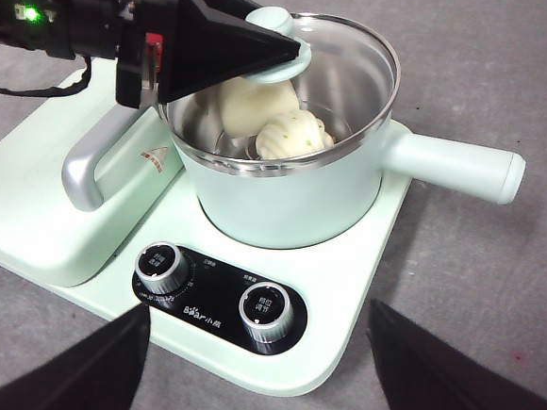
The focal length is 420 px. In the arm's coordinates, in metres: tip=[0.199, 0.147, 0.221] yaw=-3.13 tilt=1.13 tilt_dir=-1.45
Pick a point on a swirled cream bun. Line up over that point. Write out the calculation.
Swirled cream bun: at (295, 136)
Going straight down, the gripper lands: below the picture
Error right in the picture ≈ 0.009 m
Error up in the picture ≈ 0.176 m
Picture right, in the arm's axes = (cos(yaw), sin(yaw)) = (cos(-3.13), sin(-3.13)) = (-1.000, -0.012)
Picture up, in the arm's axes = (-sin(yaw), cos(yaw)) = (0.012, -1.000)
Move = error right × picture right + error up × picture up = 0.009 × (-1.000, -0.012) + 0.176 × (0.012, -1.000) = (-0.007, -0.176) m
Goal = tip + move = (0.199, 0.147) + (-0.007, -0.176) = (0.192, -0.029) m
Distance to move = √((-0.007)² + (-0.176)²) = 0.176 m
Already lined up (within 0.02 m)? 0.176 ≥ 0.02, so no
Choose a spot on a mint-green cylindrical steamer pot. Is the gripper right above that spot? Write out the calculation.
Mint-green cylindrical steamer pot: at (288, 191)
Going straight down, the gripper lands: below the picture
Error right in the picture ≈ 0.001 m
Error up in the picture ≈ 0.126 m
Picture right, in the arm's axes = (cos(yaw), sin(yaw)) = (cos(-3.13), sin(-3.13)) = (-1.000, -0.012)
Picture up, in the arm's axes = (-sin(yaw), cos(yaw)) = (0.012, -1.000)
Move = error right × picture right + error up × picture up = 0.001 × (-1.000, -0.012) + 0.126 × (0.012, -1.000) = (0.001, -0.126) m
Goal = tip + move = (0.199, 0.147) + (0.001, -0.126) = (0.200, 0.021) m
Distance to move = √(0.001² + (-0.126)²) = 0.126 m
Lined up (within 0.02 m)? 0.126 ≥ 0.02, so no
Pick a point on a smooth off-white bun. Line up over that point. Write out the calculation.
Smooth off-white bun: at (245, 107)
Going straight down, the gripper lands: below the picture
Error right in the picture ≈ -0.026 m
Error up in the picture ≈ 0.217 m
Picture right, in the arm's axes = (cos(yaw), sin(yaw)) = (cos(-3.13), sin(-3.13)) = (-1.000, -0.012)
Picture up, in the arm's axes = (-sin(yaw), cos(yaw)) = (0.012, -1.000)
Move = error right × picture right + error up × picture up = -0.026 × (-1.000, -0.012) + 0.217 × (0.012, -1.000) = (0.029, -0.217) m
Goal = tip + move = (0.199, 0.147) + (0.029, -0.217) = (0.228, -0.070) m
Distance to move = √(0.029² + (-0.217)²) = 0.219 m
Already lined up (within 0.02 m)? 0.219 ≥ 0.02, so no
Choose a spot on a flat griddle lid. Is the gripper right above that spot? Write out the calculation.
Flat griddle lid: at (33, 205)
Going straight down, the gripper lands: below the picture
Error right in the picture ≈ -0.199 m
Error up in the picture ≈ 0.166 m
Picture right, in the arm's axes = (cos(yaw), sin(yaw)) = (cos(-3.13), sin(-3.13)) = (-1.000, -0.012)
Picture up, in the arm's axes = (-sin(yaw), cos(yaw)) = (0.012, -1.000)
Move = error right × picture right + error up × picture up = -0.199 × (-1.000, -0.012) + 0.166 × (0.012, -1.000) = (0.201, -0.164) m
Goal = tip + move = (0.199, 0.147) + (0.201, -0.164) = (0.400, -0.017) m
Distance to move = √(0.201² + (-0.164)²) = 0.259 m
Lined up (within 0.02 m)? 0.259 ≥ 0.02, so no
